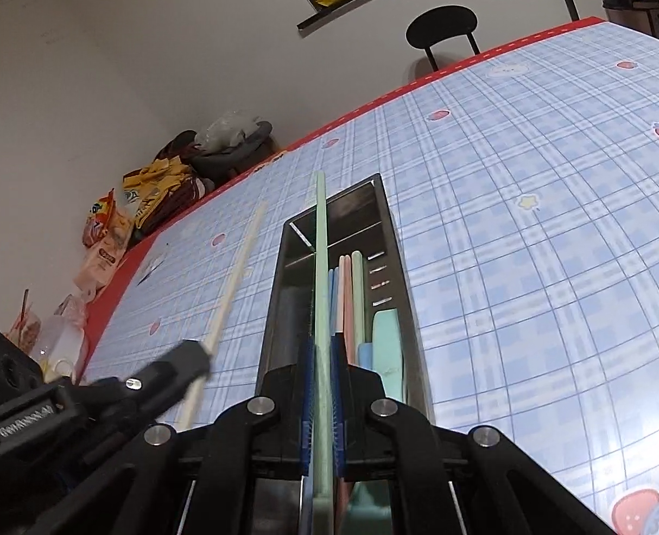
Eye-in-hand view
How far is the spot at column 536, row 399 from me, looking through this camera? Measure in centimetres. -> About 13.0 centimetres.
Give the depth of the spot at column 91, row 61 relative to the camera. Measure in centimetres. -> Looks like 95.6 centimetres.
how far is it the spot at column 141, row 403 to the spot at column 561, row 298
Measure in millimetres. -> Estimated: 217 millimetres.
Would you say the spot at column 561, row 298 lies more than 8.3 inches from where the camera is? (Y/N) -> N
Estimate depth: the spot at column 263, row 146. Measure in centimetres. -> It's 117.2 centimetres away.
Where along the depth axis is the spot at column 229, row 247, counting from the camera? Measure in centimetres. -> Depth: 44.1 centimetres.
